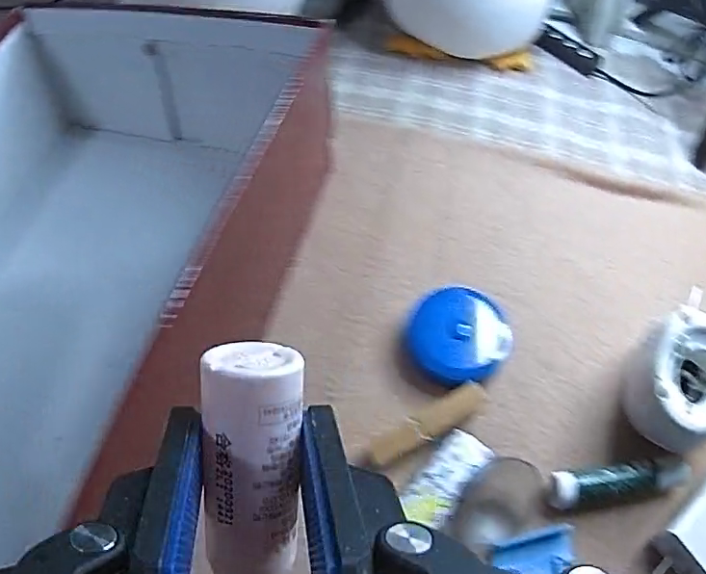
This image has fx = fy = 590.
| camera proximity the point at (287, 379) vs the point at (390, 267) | The point at (287, 379) |
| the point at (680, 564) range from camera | 221 millimetres |
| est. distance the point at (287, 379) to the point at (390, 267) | 211 millimetres |
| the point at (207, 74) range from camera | 303 millimetres |
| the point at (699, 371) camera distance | 242 millimetres |
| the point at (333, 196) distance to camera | 337 millimetres |
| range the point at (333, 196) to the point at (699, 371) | 218 millimetres |
